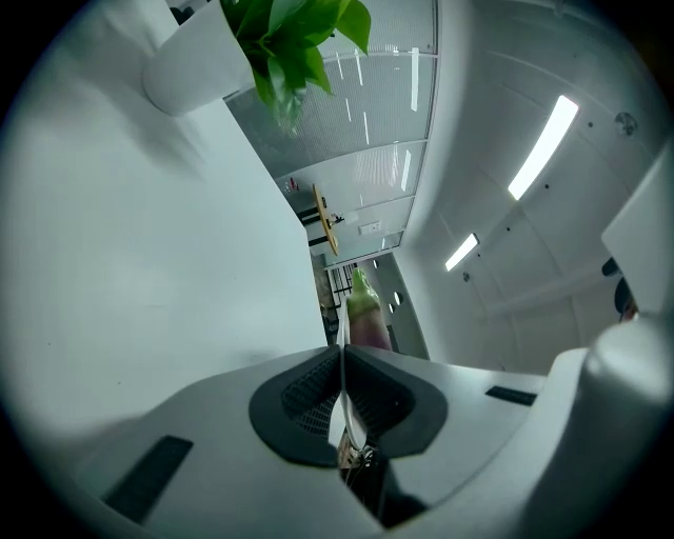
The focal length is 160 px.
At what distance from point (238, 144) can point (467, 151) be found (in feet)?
10.288

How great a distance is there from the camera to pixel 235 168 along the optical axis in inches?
7.66

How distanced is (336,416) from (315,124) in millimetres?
2127

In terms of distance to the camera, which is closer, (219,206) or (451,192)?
(219,206)

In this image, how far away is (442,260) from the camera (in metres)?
3.566

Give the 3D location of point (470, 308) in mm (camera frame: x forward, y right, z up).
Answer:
(3084, 3082, -948)

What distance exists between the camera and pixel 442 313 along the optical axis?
3.503 m

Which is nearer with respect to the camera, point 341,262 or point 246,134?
point 246,134

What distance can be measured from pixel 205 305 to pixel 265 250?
0.484ft

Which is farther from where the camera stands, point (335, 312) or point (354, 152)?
point (335, 312)

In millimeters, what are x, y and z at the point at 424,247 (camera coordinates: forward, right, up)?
(4053, 2345, 578)

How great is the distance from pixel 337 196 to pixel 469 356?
4.644 m

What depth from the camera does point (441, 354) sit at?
3208 mm

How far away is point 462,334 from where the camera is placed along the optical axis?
323.0cm

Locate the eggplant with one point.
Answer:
(368, 317)

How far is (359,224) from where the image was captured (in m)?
3.005

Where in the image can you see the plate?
(344, 342)

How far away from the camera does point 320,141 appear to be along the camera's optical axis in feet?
4.917

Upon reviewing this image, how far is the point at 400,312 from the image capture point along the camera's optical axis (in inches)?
174.20
